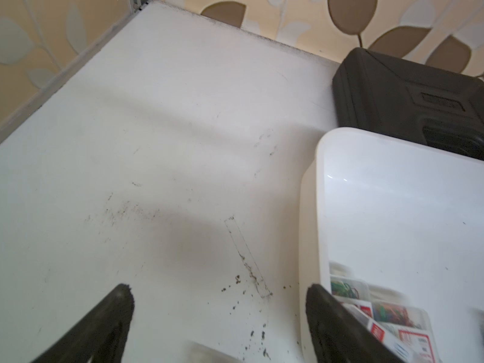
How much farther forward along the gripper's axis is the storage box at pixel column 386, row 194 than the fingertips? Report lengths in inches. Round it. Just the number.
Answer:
7
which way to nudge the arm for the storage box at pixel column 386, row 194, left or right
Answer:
right
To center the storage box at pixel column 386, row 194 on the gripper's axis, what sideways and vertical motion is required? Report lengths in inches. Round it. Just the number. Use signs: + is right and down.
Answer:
[9, 2]
